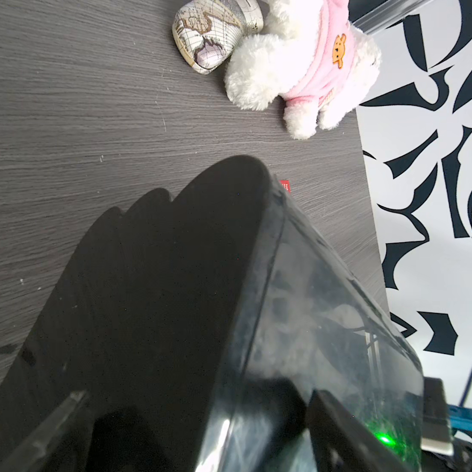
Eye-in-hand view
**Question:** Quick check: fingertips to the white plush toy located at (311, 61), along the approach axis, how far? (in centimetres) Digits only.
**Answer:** 37.3

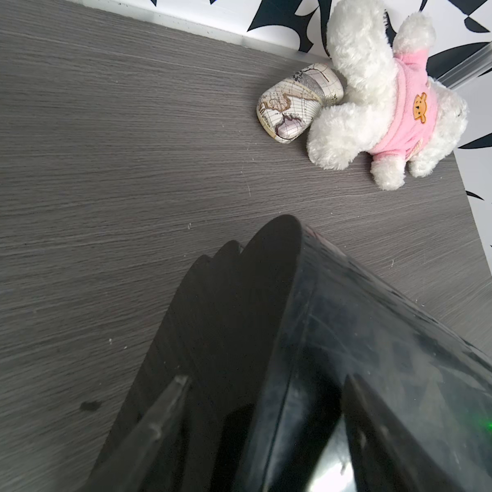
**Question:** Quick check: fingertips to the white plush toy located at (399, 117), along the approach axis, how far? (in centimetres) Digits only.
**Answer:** 35.2

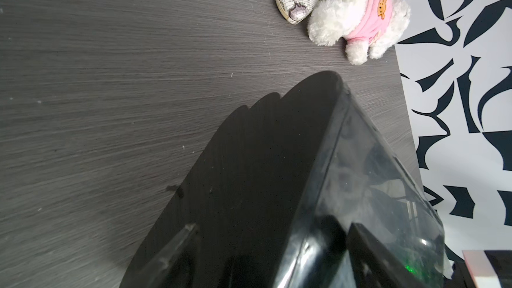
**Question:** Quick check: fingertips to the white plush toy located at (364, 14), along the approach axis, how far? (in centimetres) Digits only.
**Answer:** 38.9

